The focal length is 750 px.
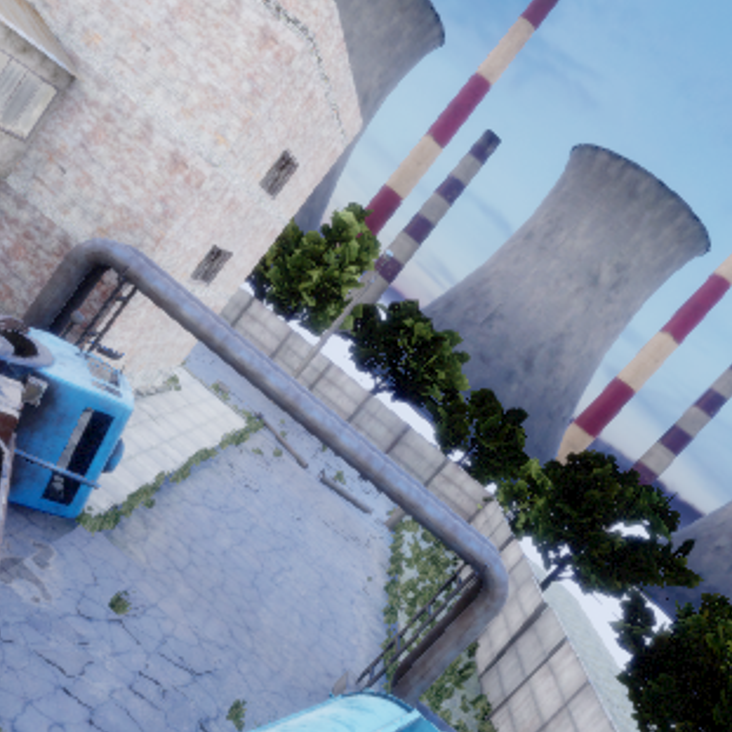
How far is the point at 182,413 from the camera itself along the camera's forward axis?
93.7ft

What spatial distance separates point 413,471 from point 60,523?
29642 mm

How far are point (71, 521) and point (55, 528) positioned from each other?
2.40 feet

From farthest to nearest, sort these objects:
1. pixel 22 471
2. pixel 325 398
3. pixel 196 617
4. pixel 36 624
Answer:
pixel 325 398
pixel 196 617
pixel 22 471
pixel 36 624

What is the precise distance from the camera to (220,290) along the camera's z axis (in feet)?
88.2

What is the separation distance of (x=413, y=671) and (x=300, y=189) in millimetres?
17012

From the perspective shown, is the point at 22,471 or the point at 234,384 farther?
the point at 234,384

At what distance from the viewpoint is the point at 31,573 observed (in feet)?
44.0

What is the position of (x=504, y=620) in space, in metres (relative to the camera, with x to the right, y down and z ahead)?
(5.16, 9.67, 28.07)

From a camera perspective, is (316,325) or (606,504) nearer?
(606,504)

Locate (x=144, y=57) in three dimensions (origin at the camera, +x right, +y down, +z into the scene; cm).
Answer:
(-533, -723, 1832)

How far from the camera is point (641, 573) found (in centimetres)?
3109

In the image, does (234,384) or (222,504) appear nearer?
(222,504)

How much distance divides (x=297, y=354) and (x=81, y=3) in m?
26.6

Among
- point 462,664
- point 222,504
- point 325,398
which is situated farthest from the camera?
point 325,398

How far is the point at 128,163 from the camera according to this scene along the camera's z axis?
727 inches

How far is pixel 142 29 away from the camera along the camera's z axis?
18288 millimetres

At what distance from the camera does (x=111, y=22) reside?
1833cm

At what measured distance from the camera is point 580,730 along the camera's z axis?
18889 millimetres

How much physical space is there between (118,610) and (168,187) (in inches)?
397

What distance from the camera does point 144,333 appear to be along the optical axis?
22439 mm

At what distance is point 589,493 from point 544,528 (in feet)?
8.98

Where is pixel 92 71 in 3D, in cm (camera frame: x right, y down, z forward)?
(-663, -698, 1840)
